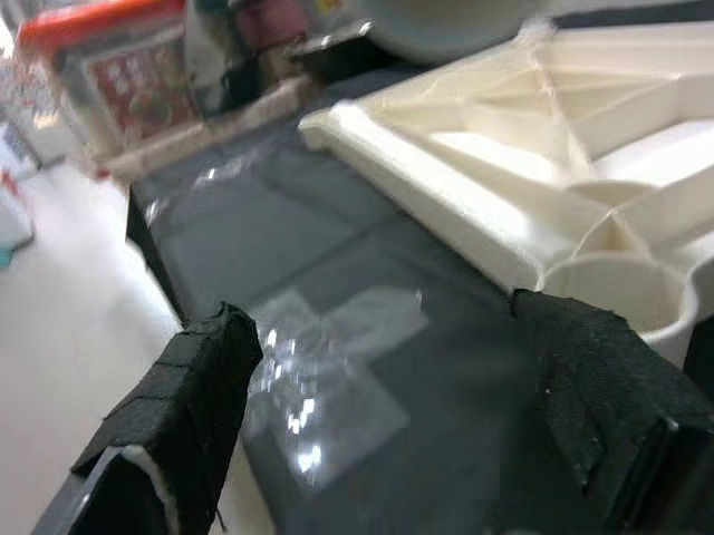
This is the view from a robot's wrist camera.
How distant is the spot at pixel (336, 245) from the spot at pixel (182, 47) in inches? Leave out the unit.
Answer: 32.6
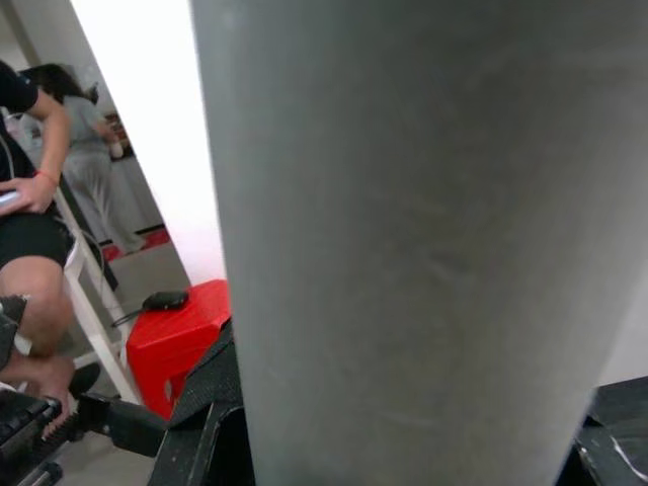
How distant is the leg at (426, 233) from the seated person at (30, 254) in inches? Leave out the unit.
Answer: 40.2
